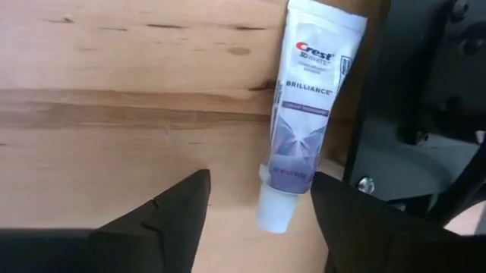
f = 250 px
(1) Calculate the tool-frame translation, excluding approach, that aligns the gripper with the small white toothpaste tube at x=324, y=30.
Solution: Shift 2.4cm to the right and 6.2cm up.
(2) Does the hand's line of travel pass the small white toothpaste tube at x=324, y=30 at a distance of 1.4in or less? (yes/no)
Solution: No
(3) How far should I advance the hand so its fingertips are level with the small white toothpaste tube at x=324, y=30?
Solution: About 1.5cm along the axis.
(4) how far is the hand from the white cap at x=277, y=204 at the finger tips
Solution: The white cap at x=277, y=204 is 1.2cm away.
